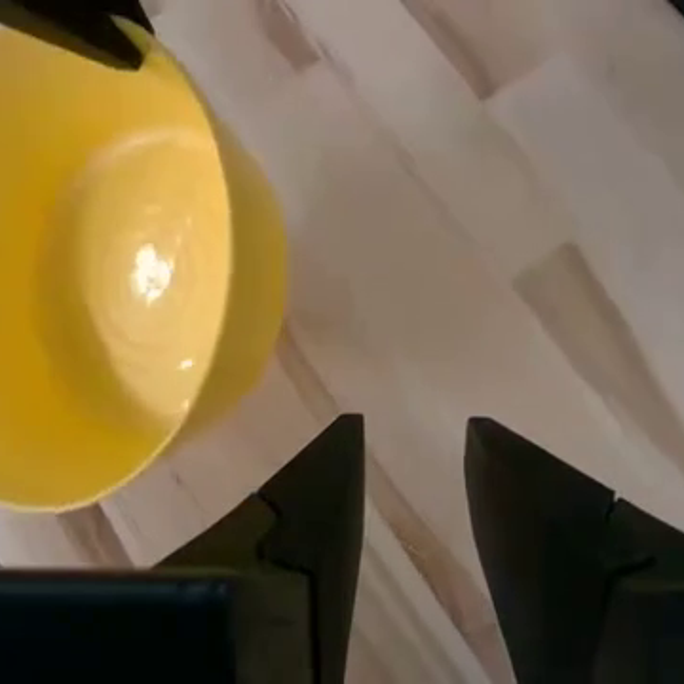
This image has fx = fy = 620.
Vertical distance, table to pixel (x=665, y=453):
0 millimeters
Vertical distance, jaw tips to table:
130 millimeters
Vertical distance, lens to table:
242 millimeters
